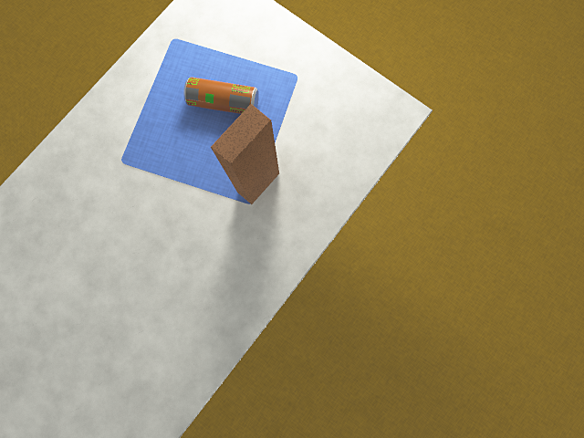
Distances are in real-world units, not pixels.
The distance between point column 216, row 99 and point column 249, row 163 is 23 cm.
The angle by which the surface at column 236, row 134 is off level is 0 deg.
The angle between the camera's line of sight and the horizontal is 80 deg.
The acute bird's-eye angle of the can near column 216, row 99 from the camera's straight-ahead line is 75 deg.
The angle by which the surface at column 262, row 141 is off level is 90 deg.
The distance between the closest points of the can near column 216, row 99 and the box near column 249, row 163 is 9 cm.
